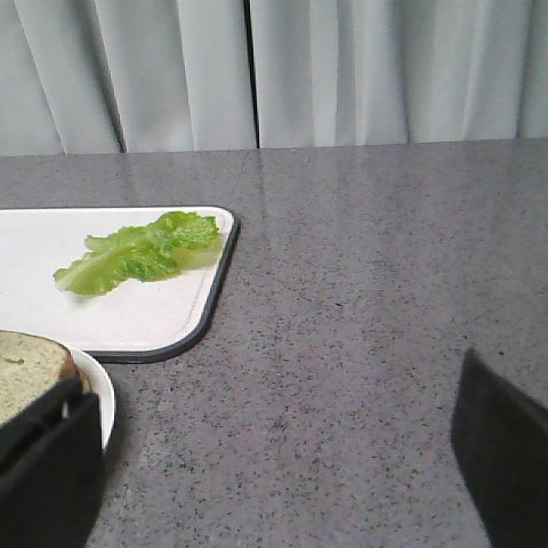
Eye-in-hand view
Would the lettuce mostly fit inside a crop of the image's right half?
[1] yes
[2] no
2

After a horizontal flip (left swapped with right), which half of the image would the lettuce be in, left or right?
[1] left
[2] right
2

